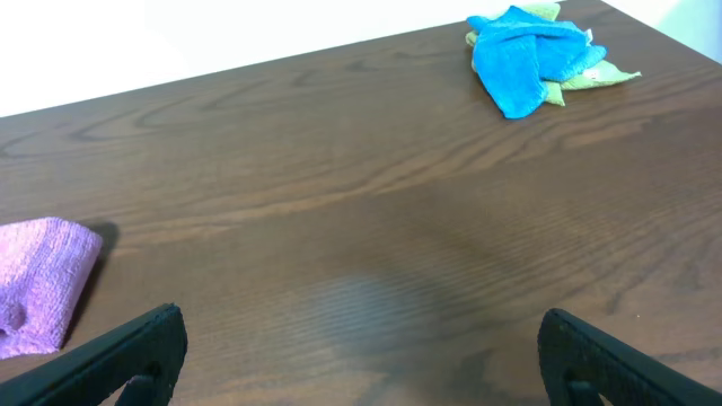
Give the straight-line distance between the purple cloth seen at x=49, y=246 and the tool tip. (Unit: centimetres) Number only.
36.9
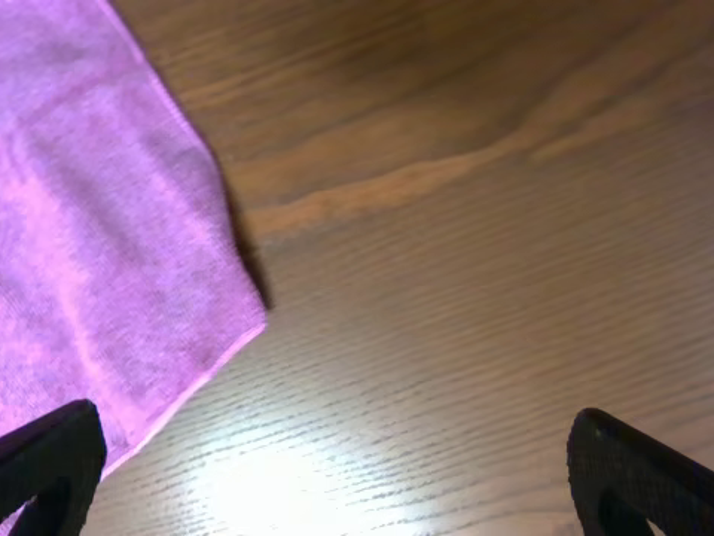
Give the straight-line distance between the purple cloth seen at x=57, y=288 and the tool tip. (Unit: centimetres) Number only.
20.8
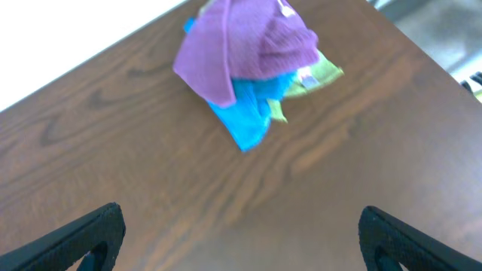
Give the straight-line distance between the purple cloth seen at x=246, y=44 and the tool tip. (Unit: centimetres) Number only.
26.3
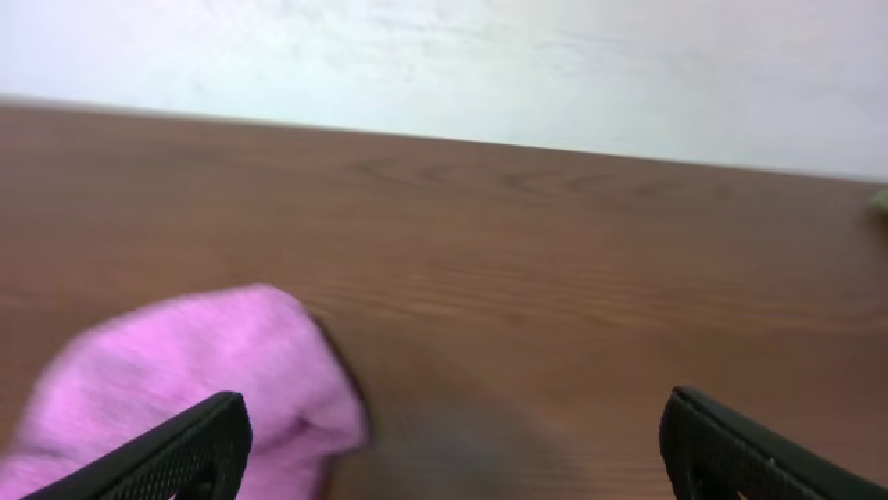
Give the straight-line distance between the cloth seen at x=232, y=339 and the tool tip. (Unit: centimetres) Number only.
23.2
